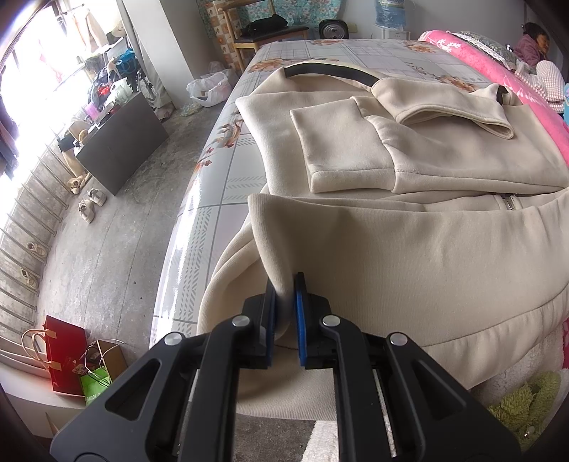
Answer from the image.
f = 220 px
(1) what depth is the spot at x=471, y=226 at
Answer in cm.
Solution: 11.3
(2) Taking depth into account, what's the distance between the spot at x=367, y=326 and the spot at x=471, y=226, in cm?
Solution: 10.2
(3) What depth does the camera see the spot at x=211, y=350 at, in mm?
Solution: 60
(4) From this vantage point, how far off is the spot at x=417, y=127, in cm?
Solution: 17.9
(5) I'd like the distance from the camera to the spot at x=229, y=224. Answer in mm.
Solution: 167
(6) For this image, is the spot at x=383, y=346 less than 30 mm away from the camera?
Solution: no
